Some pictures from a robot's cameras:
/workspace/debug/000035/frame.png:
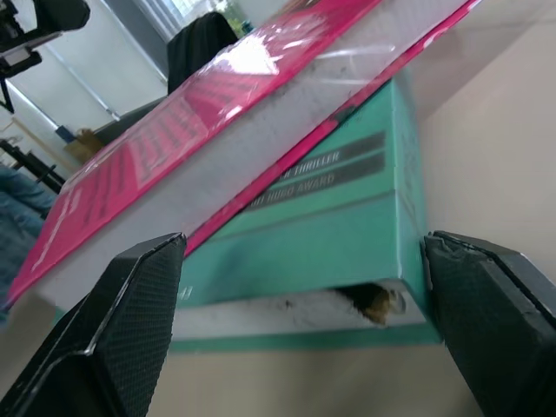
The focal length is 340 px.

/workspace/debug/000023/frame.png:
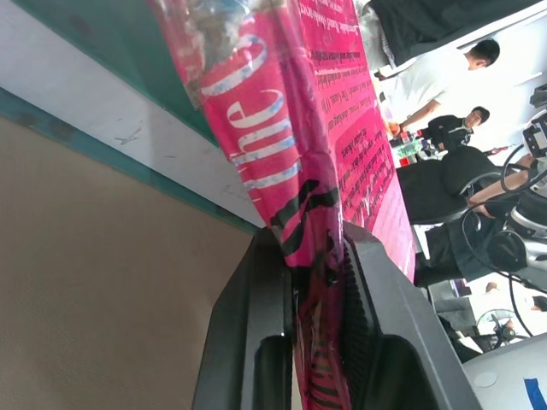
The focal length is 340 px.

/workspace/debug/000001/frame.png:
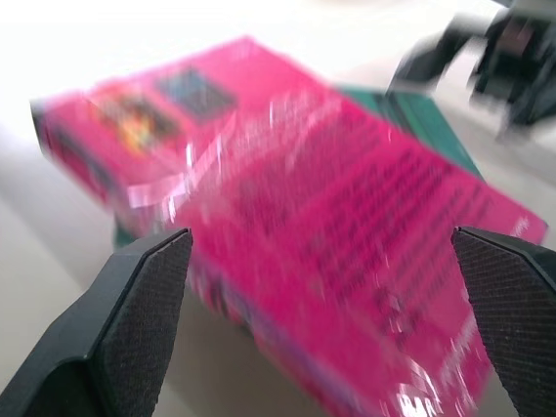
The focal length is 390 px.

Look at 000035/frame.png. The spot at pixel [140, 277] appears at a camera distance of 71 millimeters.
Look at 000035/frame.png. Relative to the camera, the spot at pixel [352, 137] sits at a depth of 130 millimeters.
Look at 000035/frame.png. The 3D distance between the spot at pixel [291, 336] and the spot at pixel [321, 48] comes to 101 millimeters.
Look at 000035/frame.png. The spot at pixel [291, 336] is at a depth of 114 millimeters.
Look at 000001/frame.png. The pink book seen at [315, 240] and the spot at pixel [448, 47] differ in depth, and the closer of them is the pink book seen at [315, 240].
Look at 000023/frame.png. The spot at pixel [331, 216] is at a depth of 69 millimeters.
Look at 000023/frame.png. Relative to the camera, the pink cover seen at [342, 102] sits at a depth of 121 millimeters.
